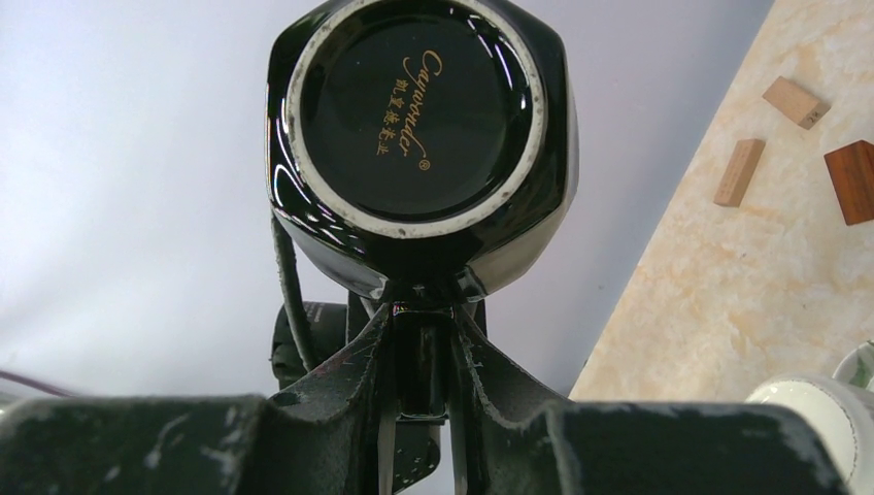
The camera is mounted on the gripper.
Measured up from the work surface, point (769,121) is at 0.0 centimetres.
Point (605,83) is 13.0 centimetres above the work surface.
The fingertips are 34.5 centimetres off the work surface.
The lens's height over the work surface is 37.3 centimetres.
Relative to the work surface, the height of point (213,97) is 61.8 centimetres.
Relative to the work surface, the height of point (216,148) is 59.8 centimetres.
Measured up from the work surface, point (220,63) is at 62.0 centimetres.
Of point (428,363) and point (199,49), point (199,49) is higher.
